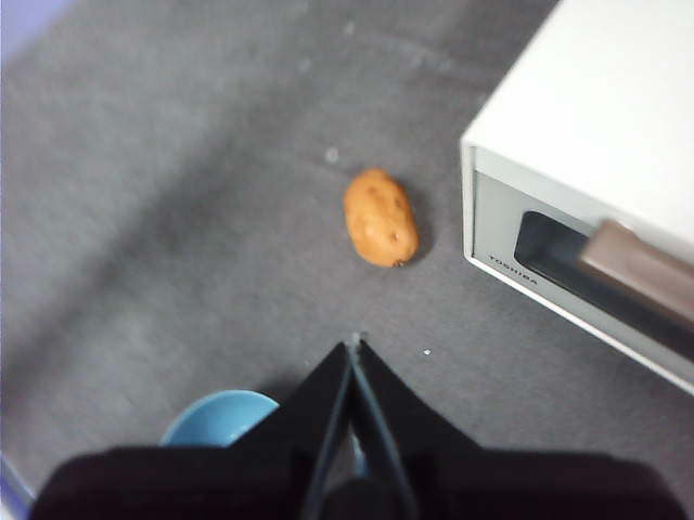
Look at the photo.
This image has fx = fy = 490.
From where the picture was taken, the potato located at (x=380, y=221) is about 41.9 centimeters away.
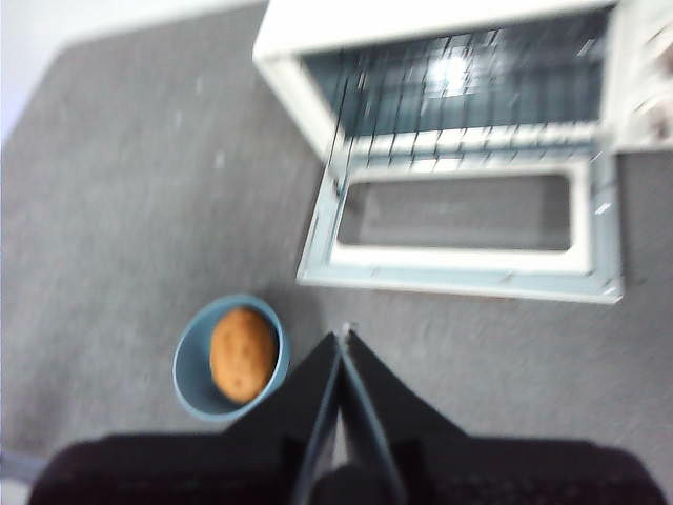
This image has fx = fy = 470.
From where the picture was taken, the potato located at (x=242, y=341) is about 45.6 centimeters away.
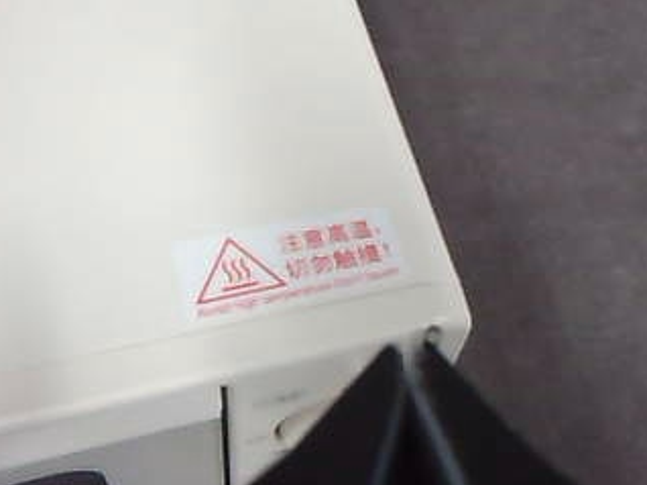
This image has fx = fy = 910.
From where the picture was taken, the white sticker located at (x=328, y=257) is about 23.6 centimeters away.
